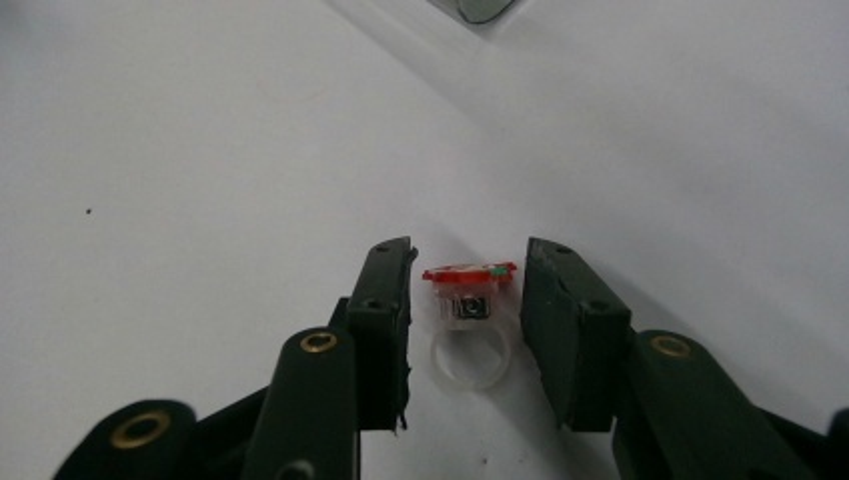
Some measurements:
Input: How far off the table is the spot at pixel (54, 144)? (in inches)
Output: 0.0 inches.
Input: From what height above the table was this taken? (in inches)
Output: 4.7 inches.
